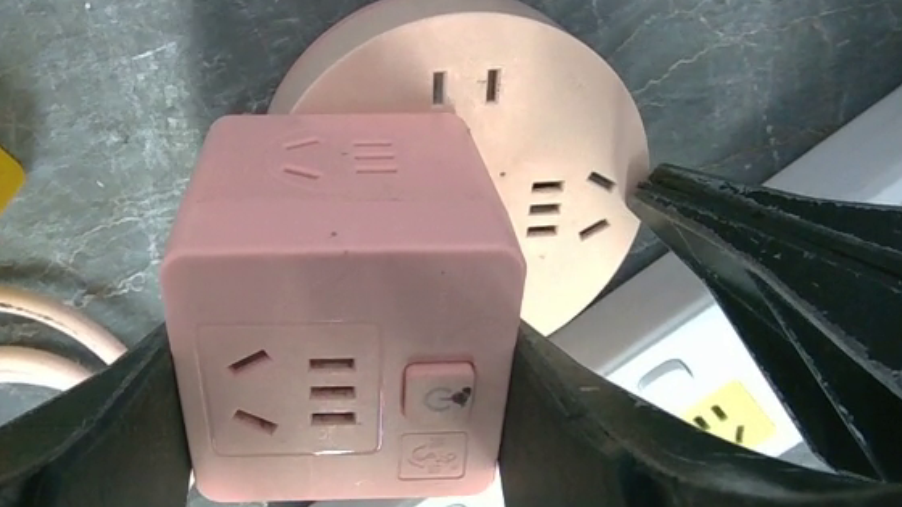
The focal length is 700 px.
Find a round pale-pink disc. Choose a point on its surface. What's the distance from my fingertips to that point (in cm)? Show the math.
Where the fingertips would meet: at (346, 327), depth ~ 14.9 cm
Round pale-pink disc: at (554, 174), depth ~ 17.3 cm
Ahead = object depth - fingertip depth = 17.3 - 14.9 = 2.4 cm
Right of the fingertips ~ 5.1 cm
Down from the fingertips ~ -3.5 cm
Total distance = sqrt(ahead**2 + right**2 + down**2) = sqrt(2.4**2 + 5.1**2 + (-3.5)**2) = 6.6 cm
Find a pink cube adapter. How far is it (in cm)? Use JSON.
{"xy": [339, 319], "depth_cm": 11.5}
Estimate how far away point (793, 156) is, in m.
0.211
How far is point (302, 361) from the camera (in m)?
0.119
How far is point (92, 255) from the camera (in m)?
0.205
